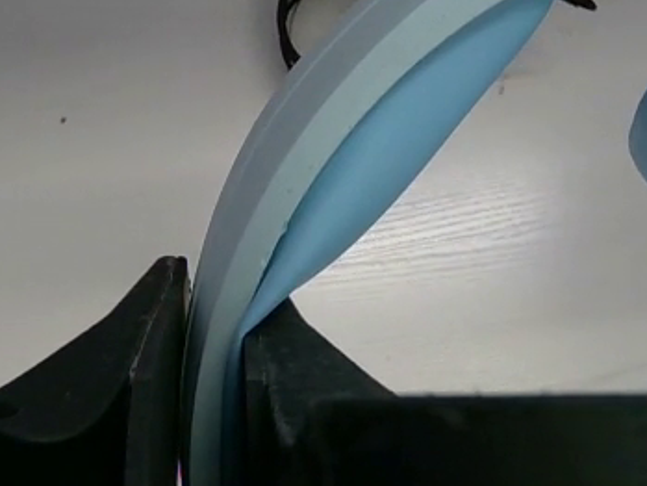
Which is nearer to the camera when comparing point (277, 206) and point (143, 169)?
point (277, 206)

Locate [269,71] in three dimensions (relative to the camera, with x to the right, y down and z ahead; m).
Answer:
(-0.042, -0.134, 0.561)

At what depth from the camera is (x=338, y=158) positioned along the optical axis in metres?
0.109

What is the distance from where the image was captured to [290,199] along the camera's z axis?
10.5cm

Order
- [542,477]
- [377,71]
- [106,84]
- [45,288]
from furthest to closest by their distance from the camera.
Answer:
[106,84] → [45,288] → [377,71] → [542,477]

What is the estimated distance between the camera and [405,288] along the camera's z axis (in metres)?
0.540

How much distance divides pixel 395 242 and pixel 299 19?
0.193 metres

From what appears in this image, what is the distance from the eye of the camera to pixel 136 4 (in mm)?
558

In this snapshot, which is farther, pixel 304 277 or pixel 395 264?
pixel 395 264

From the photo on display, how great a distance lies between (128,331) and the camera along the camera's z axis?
10.0 centimetres

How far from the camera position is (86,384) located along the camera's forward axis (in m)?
0.081

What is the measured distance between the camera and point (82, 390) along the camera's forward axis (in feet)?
0.259

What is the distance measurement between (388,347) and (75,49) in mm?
328

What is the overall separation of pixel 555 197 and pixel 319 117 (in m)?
0.500

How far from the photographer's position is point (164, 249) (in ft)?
1.704

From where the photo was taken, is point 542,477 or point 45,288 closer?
point 542,477

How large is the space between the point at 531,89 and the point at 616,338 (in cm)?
19.9

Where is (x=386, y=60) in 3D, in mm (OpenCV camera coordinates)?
(9, -26, 104)

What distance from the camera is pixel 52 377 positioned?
0.083 metres

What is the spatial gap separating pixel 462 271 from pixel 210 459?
1.489 ft

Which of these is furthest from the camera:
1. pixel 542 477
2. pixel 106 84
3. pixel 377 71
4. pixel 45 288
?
pixel 106 84

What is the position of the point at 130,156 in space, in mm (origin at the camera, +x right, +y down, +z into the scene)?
(-145, -64, 530)

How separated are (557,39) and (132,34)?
13.53 inches
